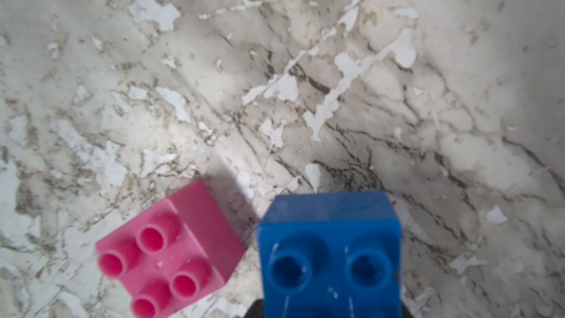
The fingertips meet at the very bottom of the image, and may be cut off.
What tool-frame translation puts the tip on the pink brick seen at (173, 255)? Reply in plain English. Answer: The three-part move needed to put the fingertips on the pink brick seen at (173, 255) is 4.6 cm to the left, 2.5 cm up and 0.1 cm forward.
